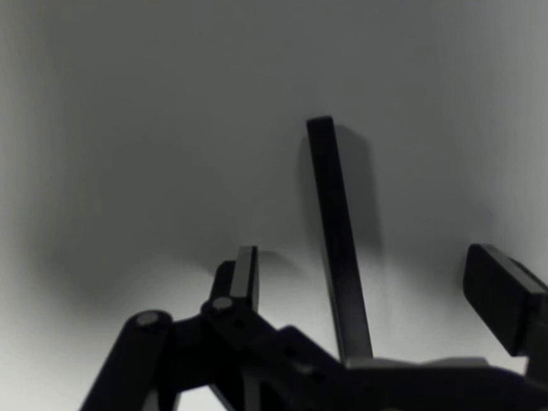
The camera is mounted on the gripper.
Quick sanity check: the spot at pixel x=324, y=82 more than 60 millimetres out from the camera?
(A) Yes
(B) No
A

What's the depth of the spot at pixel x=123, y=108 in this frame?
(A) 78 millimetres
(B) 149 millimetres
B

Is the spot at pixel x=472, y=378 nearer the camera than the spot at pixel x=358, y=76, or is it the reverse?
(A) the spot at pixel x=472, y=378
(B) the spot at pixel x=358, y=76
A

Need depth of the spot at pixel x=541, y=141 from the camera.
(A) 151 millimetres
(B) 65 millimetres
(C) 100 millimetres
A

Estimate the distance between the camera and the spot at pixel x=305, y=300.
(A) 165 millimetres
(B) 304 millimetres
A

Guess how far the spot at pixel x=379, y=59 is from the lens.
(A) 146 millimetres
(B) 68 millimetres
A

